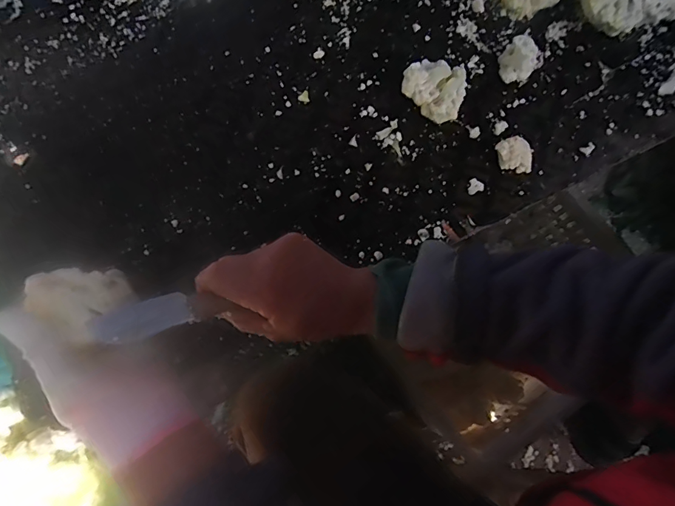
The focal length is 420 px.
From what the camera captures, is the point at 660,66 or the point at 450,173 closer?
the point at 450,173

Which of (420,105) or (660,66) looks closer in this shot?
(420,105)

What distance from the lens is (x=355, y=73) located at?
21.85 inches

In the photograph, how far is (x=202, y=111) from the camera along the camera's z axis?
21.06 inches

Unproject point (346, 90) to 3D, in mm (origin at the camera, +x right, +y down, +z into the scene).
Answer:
(11, -212, 549)

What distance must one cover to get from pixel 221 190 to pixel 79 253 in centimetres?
17.8

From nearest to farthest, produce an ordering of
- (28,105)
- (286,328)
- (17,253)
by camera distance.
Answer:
(286,328) → (17,253) → (28,105)

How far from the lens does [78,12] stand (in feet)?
1.874

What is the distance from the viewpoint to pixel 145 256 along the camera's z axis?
0.494 metres

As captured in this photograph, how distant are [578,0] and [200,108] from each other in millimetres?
522

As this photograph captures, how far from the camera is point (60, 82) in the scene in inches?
21.79

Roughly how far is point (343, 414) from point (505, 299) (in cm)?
19.4

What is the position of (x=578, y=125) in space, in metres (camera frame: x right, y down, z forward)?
(0.314, -0.166, 0.550)

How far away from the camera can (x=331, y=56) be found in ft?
1.827

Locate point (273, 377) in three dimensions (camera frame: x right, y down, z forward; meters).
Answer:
(-0.058, 0.114, 0.385)

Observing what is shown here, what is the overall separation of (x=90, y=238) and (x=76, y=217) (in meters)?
0.037

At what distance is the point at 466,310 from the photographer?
30.6 centimetres

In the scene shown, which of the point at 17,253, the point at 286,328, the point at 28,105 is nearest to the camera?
the point at 286,328

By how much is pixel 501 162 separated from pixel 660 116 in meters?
0.254

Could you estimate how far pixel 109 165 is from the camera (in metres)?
0.524

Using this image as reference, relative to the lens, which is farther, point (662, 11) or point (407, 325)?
point (662, 11)

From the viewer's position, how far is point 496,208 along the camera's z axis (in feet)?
1.713

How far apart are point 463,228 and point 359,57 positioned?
10.46 inches
